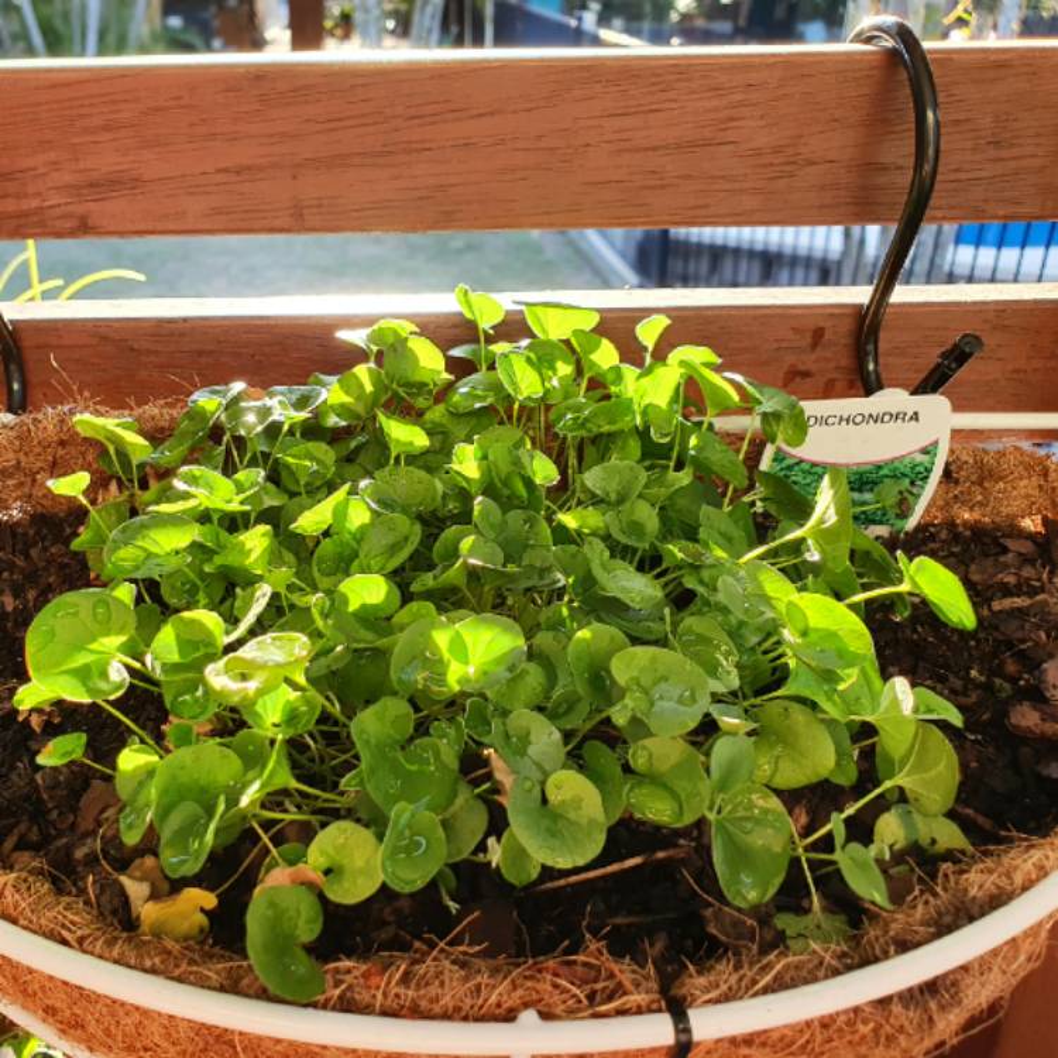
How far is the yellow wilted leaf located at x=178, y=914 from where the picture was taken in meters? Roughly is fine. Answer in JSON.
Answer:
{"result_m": 0.43}
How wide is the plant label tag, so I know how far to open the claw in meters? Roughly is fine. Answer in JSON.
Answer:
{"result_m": 0.06}
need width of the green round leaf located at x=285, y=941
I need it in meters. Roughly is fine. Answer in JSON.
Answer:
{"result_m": 0.02}
